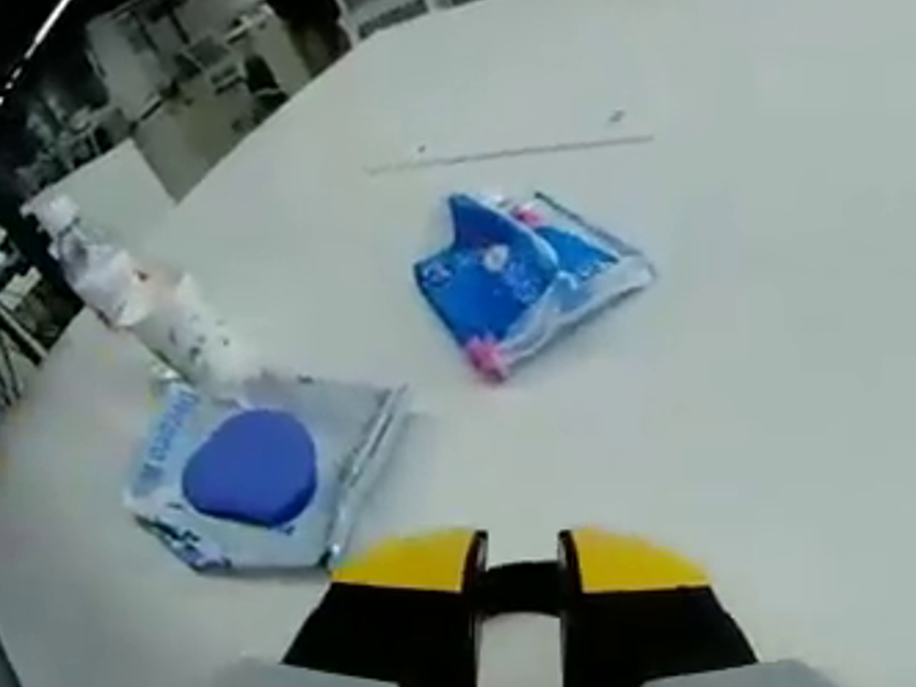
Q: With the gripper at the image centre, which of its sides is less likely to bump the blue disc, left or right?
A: right
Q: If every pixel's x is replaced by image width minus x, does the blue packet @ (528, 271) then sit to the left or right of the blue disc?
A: left
